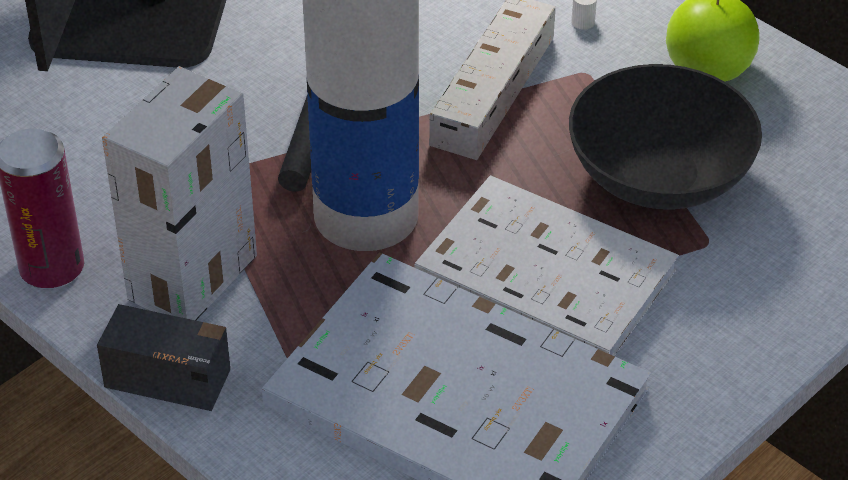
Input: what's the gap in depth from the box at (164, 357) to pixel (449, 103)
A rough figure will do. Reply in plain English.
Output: Something like 0.2 meters.
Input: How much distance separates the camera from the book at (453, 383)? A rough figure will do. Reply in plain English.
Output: About 1.4 meters.
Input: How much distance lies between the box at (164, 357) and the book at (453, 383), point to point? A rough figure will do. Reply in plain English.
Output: My estimate is 0.2 meters.
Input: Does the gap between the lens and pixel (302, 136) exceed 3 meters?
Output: no
